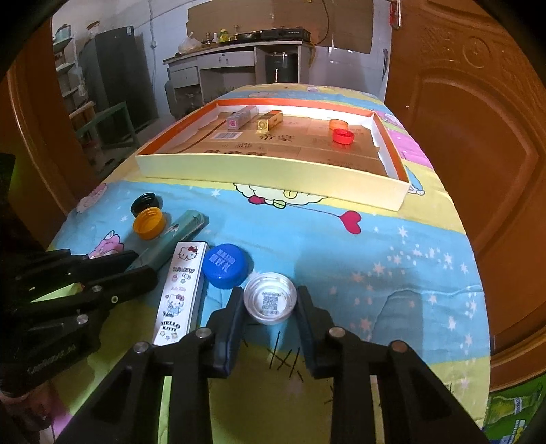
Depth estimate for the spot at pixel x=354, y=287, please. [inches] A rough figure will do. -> 5 inches
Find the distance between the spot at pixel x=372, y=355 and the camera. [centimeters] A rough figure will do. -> 7 centimeters
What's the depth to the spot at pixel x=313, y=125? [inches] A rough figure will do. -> 12 inches
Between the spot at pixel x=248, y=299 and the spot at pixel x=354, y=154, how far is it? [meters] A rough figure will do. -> 0.21 meters
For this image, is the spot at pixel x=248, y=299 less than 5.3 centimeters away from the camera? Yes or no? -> no
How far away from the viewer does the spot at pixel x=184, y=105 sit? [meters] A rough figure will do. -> 1.60 meters
